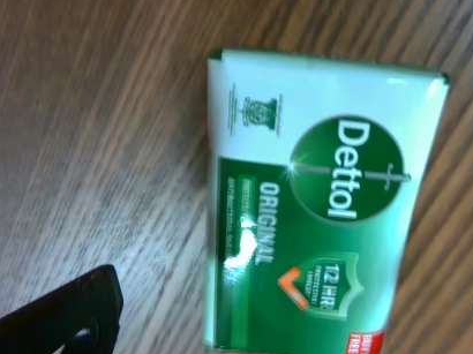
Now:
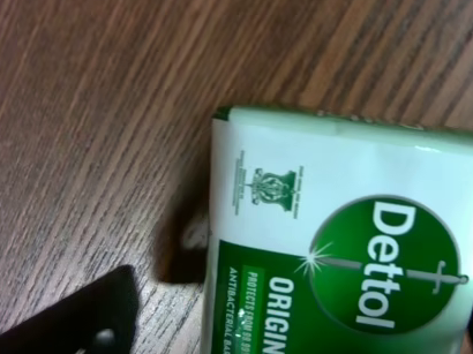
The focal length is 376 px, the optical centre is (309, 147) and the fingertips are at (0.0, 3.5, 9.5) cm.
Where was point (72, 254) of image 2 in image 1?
[88, 185]
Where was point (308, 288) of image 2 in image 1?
[290, 190]
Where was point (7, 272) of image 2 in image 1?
[32, 205]
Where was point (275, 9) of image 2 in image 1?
out of view
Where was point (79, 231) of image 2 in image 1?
[92, 165]
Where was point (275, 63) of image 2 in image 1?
[255, 13]
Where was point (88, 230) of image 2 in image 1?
[100, 164]
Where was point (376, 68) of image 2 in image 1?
[341, 16]
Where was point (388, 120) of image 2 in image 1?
[351, 59]
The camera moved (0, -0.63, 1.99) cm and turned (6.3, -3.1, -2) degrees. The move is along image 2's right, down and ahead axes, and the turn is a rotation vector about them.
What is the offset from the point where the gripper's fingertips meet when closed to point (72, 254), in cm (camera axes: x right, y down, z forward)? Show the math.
In image 1: (88, 185)
Lens distortion: small
Without the rotation = (88, 185) rotated by (-6.3, 3.1, 2) degrees = (109, 218)
Disparity in x = 109 - 72 = 37 px
Pixels from centre = 109 - 309 = -200 px
Depth = (focal length * move right - pixels from centre * move ahead) / disparity = (376 * 0 - (-200) * 1.99) / 37 = (0 - (-398)) / 37 = 398 / 37 = 10.8 cm
Right of the camera = (x - centre x) * depth / focal length = (72 - 309) * 10.8 / 376 = -6.8 cm
Down from the camera = (y - centre y) * depth / focal length = (254 - 147) * 10.8 / 376 = 3.1 cm
From the fingertips = (right, down, depth) - fingertips = (-6.8, 3.1, 10.8) - (0.0, 3.5, 9.5) = (-6.8, -0.4, 1.3) cm
Between the fingers? no
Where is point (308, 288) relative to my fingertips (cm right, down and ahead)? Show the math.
In image 1: (290, 190)
Lens distortion: small
Without the rotation = (290, 190) rotated by (-6.3, 3.1, 2) degrees = (308, 232)
Disparity in y = 232 - 288 = -56 px
Pixels from centre = 232 - 147 = 85 px
Depth = (focal length * move down - pixels from centre * move ahead) / disparity = (376 * (-0.63) - 85 * 1.99) / (-56) = (-236.88 - 169.15) / (-56) = -406.03 / (-56) = 7.3 cm
Right of the camera = (x - centre x) * depth / focal length = (308 - 309) * 7.3 / 376 = 0.0 cm
Down from the camera = (y - centre y) * depth / focal length = (288 - 147) * 7.3 / 376 = 2.7 cm
From the fingertips = (right, down, depth) - fingertips = (0.0, 2.7, 7.3) - (0.0, 3.5, 9.5) = (0.0, -0.8, -2.2) cm
Between the fingers? maybe
